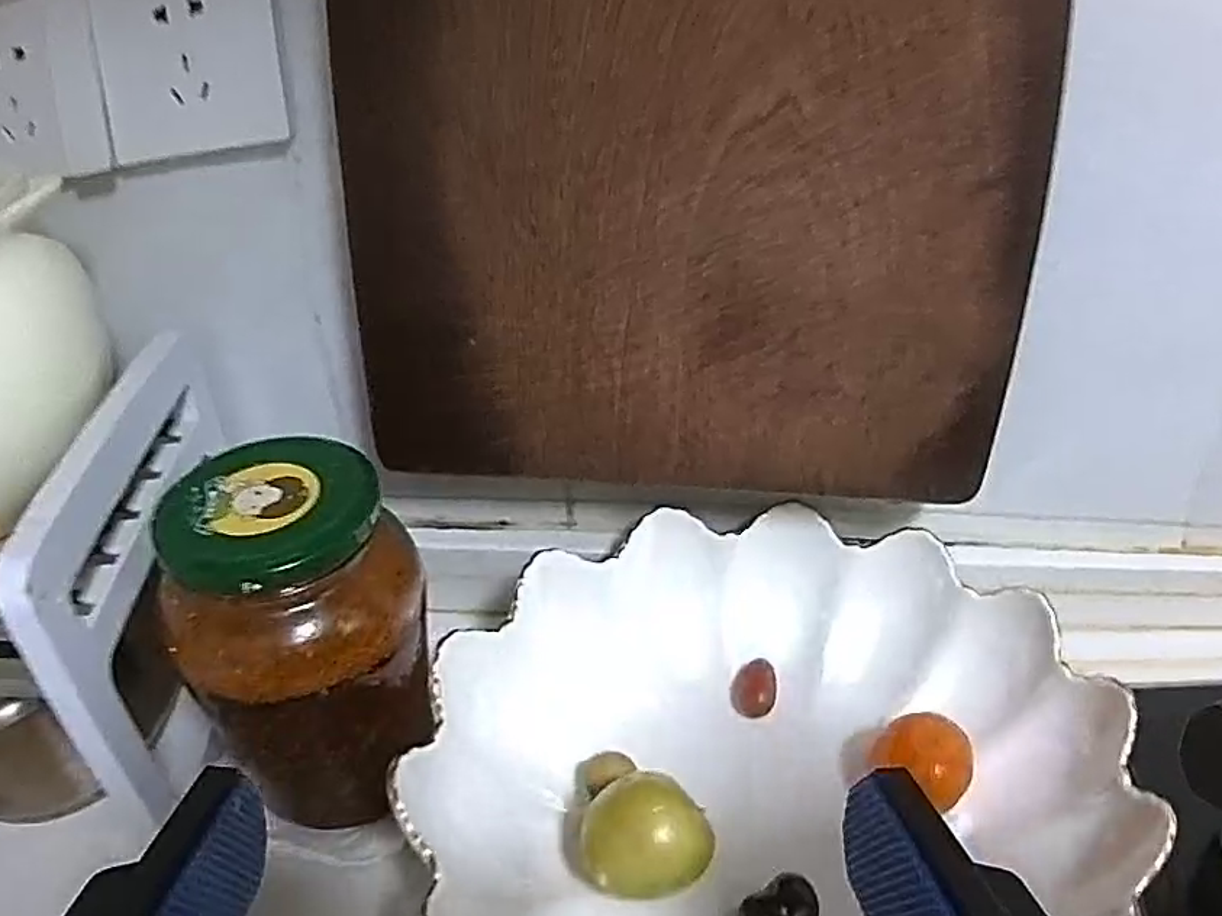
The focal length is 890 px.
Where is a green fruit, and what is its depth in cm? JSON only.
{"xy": [642, 834], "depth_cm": 29.5}
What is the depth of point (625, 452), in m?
0.37
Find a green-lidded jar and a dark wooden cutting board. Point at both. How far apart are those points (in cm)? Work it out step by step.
Green-lidded jar: pixel (289, 629), depth ~ 28.3 cm
Dark wooden cutting board: pixel (693, 64), depth ~ 27.0 cm
Offset across the image ~ 23.4 cm
Depth offset = 28.3 - 27.0 = 1.3 cm
Straight-line distance = sqrt(offset across the image**2 + depth offset**2) = sqrt(23.4**2 + 1.3**2) = 23.4 cm
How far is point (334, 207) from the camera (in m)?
0.34
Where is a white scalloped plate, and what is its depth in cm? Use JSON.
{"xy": [1070, 716], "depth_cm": 31.9}
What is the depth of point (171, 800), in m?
0.32
